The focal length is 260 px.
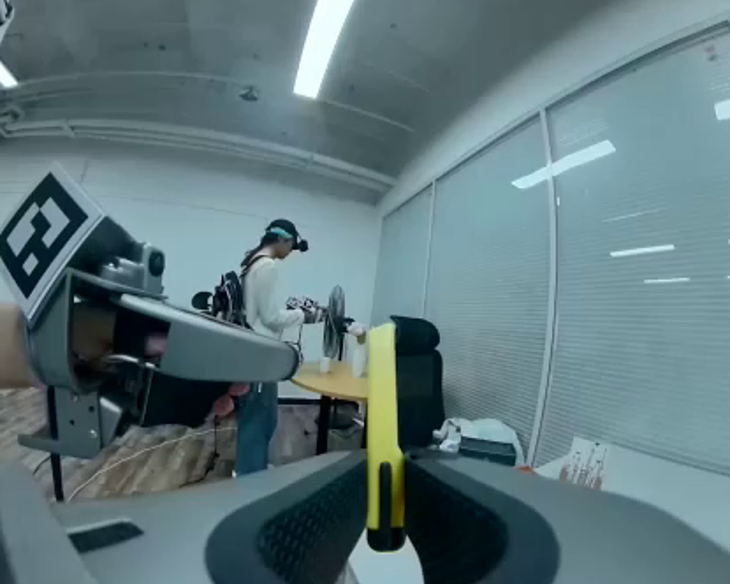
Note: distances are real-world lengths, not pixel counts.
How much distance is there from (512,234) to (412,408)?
1.090 metres

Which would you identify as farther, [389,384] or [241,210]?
[241,210]

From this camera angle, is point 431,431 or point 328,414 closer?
point 431,431

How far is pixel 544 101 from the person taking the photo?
3.849 feet

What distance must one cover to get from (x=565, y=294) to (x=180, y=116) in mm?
3827

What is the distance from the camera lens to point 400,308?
244.8 centimetres

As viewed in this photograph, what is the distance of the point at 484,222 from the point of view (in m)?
1.590

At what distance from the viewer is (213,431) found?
1.999 metres

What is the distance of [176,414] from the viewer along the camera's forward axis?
15.1 cm

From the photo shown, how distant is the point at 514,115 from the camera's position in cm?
140.3

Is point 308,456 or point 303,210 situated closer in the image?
point 308,456

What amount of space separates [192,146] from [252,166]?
2.368 ft

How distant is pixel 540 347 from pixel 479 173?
4.109 ft

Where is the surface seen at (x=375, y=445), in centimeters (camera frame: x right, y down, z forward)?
(0.4, 7.0, 10.8)

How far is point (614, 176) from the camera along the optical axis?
2.719ft

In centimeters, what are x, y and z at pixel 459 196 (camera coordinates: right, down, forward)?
(70.0, -72.8, 186.7)

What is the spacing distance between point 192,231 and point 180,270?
0.446 m

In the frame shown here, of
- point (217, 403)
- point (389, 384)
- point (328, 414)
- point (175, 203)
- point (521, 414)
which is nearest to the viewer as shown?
point (389, 384)

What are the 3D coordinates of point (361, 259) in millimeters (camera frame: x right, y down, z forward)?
(-43, -388, 3144)

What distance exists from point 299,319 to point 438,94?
2.584m

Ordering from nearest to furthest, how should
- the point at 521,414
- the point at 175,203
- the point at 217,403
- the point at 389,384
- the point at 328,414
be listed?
the point at 389,384, the point at 217,403, the point at 521,414, the point at 328,414, the point at 175,203

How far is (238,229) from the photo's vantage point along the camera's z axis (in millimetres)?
2815

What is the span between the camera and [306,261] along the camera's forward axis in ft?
9.725
